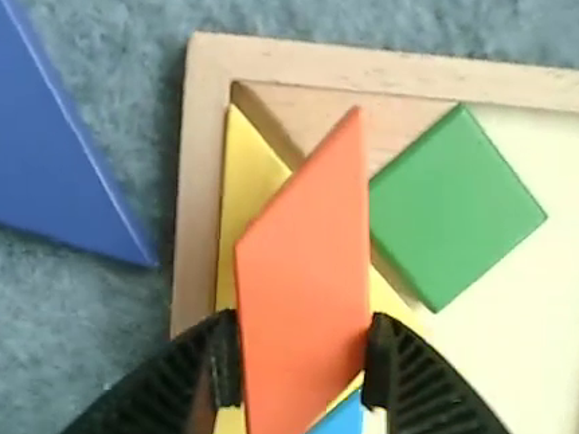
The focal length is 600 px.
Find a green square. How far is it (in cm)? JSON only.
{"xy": [452, 207], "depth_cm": 13.7}
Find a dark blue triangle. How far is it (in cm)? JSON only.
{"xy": [24, 167], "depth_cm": 12.5}
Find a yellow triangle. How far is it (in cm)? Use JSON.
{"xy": [254, 171], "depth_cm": 13.1}
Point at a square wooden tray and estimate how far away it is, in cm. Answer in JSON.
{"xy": [556, 335], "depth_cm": 15.4}
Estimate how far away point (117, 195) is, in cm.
13.1
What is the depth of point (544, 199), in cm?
14.8
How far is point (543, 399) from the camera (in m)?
0.157
